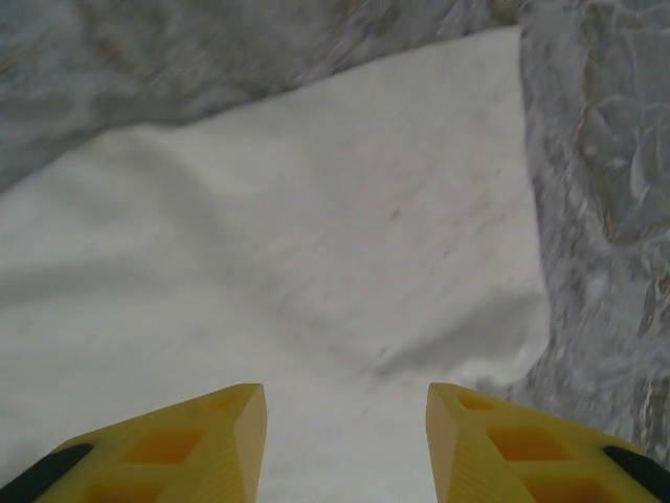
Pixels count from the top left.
- nearest pick (the spot at (208, 334), the spot at (108, 113)): spot at (108, 113)
- lens-to-spot at (252, 296) distance (mm): 188
- 3D dist the spot at (496, 227) to the spot at (108, 113) (mm): 190
- estimated depth of the spot at (472, 219) (mm): 216
